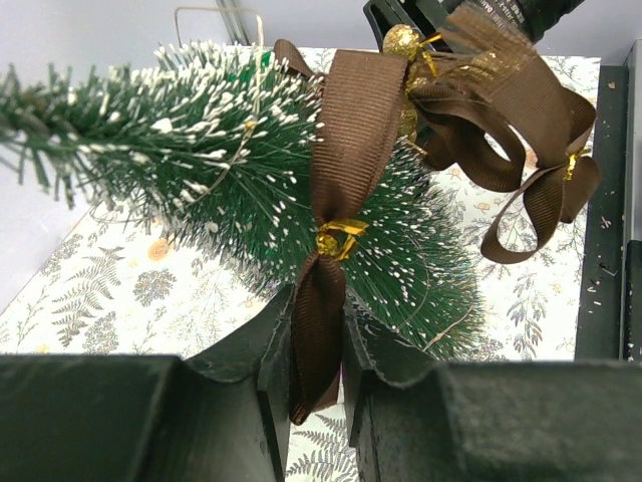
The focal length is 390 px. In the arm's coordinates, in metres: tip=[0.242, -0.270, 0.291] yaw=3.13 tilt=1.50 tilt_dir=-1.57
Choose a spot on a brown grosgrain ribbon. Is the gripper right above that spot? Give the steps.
Brown grosgrain ribbon: pixel (359, 114)
Going straight down, the gripper lands at: (317, 295)
Offset right in the image: about 0.026 m
Offset up in the image: about 0.018 m
Image right, in the arm's axes = (cos(yaw), sin(yaw)) = (cos(3.13), sin(3.13)) = (-1.000, 0.012)
Image up, in the arm's axes = (-sin(yaw), cos(yaw)) = (-0.012, -1.000)
Move = offset right * image right + offset up * image up = 0.026 * (-1.000, 0.012) + 0.018 * (-0.012, -1.000) = (-0.026, -0.018) m
New position = tip + move = (0.242, -0.270) + (-0.026, -0.018) = (0.216, -0.288) m
Distance to move = sqrt((-0.026)^2 + (-0.018)^2) = 0.032 m
Lined up (within 0.02 m)? 0.032 >= 0.02, so no
